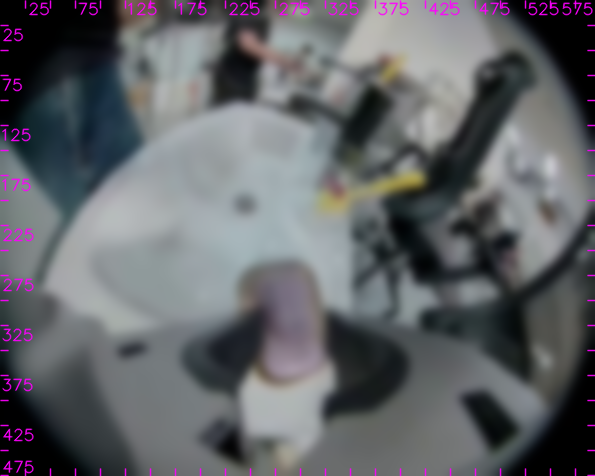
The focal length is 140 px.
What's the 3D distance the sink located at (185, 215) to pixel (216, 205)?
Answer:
approx. 2.7 inches
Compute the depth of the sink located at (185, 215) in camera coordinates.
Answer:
approx. 9.9 inches
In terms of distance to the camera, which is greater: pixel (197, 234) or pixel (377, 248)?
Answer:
pixel (377, 248)
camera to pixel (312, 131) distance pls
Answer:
approx. 15.4 inches
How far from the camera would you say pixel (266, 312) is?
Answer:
approx. 4.0 inches
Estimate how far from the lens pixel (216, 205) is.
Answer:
approx. 11.1 inches
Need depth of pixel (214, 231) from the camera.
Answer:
approx. 10.3 inches
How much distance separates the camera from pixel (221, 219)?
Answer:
approx. 10.8 inches
